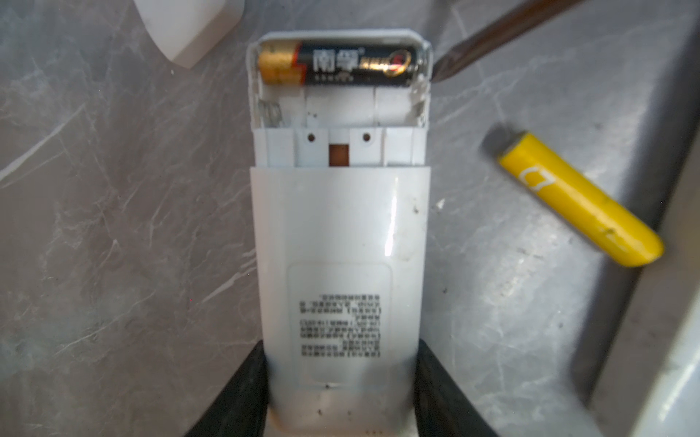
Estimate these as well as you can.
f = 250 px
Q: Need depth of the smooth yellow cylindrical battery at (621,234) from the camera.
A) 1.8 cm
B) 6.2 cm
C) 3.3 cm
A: B
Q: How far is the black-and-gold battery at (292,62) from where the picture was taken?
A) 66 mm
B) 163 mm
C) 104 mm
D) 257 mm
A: A
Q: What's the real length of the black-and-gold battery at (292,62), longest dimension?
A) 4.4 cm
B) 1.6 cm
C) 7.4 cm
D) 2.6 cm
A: A
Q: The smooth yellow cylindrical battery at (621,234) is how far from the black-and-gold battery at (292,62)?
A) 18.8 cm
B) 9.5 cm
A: B
